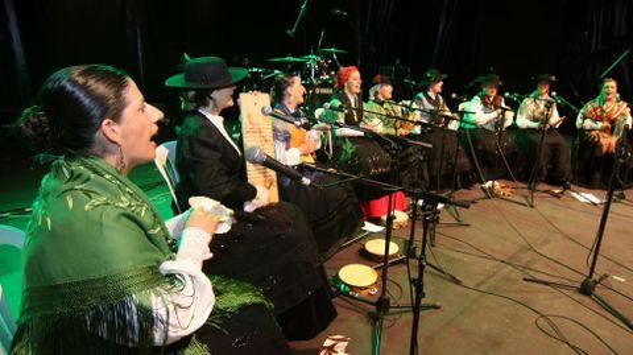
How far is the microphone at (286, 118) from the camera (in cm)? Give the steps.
Opposite edges: (261, 109), (305, 124)
Real size parallel to the image plane ≈ 24.8 cm
Size in pixels = √((305 − 261)² + (124 − 109)²) = 46 px
Focal length ≈ 390 px
Distance from the camera = focal length × real size / size in pixels = 390 × 24.8 / 46 = 210.3 cm
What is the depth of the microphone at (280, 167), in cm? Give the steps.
Opposite edges: (244, 153), (311, 181)
Real size parallel to the image plane ≈ 30.1 cm
Size in pixels = √((311 − 244)² + (181 − 153)²) = 73 px
Distance from the camera = focal length × real size / size in pixels = 390 × 30.1 / 73 = 160.8 cm
